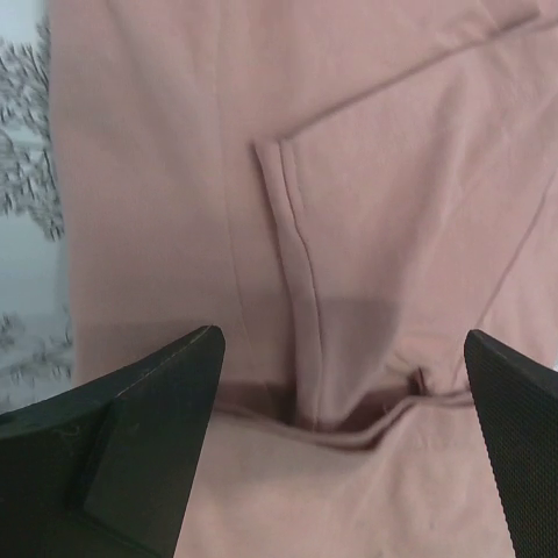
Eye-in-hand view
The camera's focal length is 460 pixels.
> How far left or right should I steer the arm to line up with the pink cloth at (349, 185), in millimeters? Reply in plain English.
I'd say 3 mm right.
